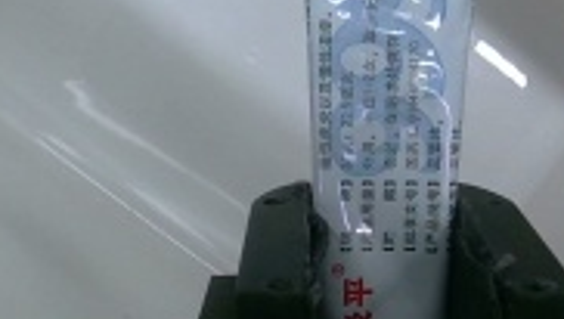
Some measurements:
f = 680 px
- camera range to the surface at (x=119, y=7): 255 millimeters
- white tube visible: 1
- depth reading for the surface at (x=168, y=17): 252 millimeters
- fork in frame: 0
